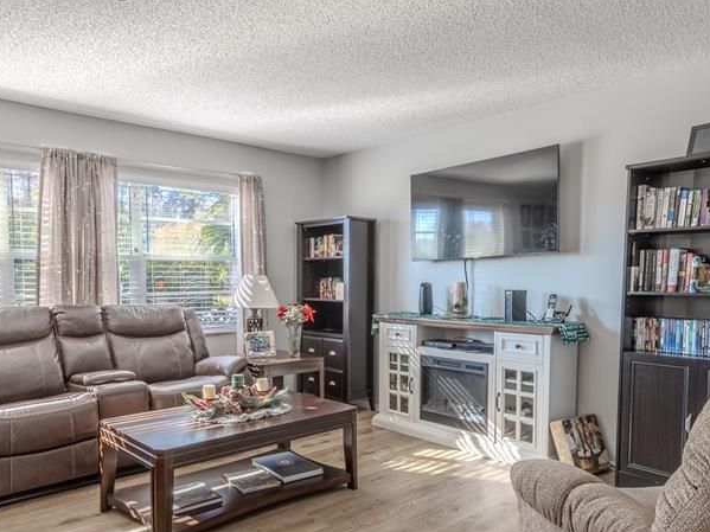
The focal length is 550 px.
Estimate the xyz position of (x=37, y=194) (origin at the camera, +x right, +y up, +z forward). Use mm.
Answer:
(-2393, 533, 3911)

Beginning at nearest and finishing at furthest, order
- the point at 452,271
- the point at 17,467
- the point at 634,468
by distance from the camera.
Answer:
the point at 17,467
the point at 634,468
the point at 452,271

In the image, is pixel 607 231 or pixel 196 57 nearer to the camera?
pixel 196 57

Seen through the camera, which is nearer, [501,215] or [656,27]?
[656,27]

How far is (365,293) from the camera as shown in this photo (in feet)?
17.3

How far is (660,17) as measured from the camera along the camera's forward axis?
293 centimetres

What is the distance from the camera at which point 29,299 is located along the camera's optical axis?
386 cm

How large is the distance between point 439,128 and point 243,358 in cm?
256

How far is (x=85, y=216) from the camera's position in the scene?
13.2 ft

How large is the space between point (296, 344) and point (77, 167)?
2188mm

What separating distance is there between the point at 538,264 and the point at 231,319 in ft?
8.90

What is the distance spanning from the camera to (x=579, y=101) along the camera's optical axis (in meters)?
4.05

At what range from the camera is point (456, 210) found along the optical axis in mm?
4538

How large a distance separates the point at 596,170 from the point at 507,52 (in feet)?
3.81

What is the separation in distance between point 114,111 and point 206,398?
8.23 ft

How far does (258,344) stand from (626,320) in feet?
8.57

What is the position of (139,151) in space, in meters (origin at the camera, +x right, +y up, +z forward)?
(-1.81, 0.95, 4.45)

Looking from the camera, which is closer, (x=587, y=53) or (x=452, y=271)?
(x=587, y=53)

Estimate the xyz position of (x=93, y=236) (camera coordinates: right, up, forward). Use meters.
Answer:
(-2.03, 0.23, 4.04)

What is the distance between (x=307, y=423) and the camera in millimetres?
2815

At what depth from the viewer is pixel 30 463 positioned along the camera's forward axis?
2.74 metres

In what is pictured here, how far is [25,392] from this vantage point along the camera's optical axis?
3.19 metres

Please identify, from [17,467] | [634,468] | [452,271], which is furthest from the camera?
[452,271]
